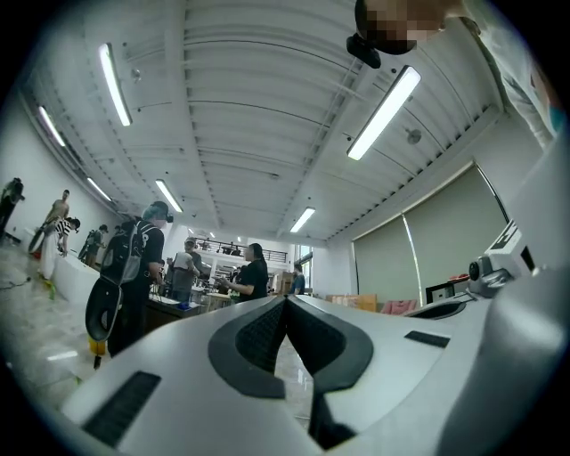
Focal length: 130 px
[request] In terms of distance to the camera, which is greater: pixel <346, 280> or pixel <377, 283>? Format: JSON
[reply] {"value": "pixel <346, 280>"}
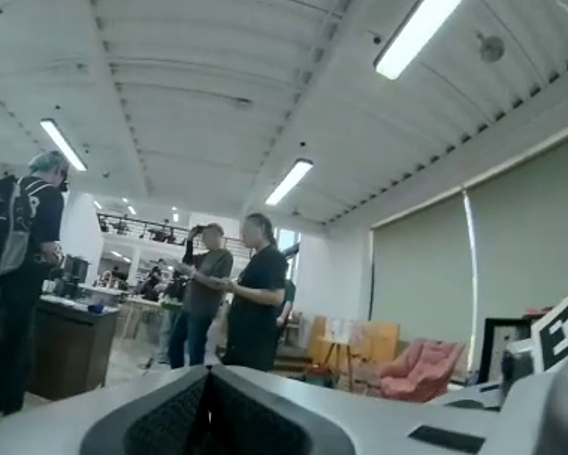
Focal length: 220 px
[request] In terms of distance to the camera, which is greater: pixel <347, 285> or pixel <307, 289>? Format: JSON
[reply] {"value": "pixel <307, 289>"}
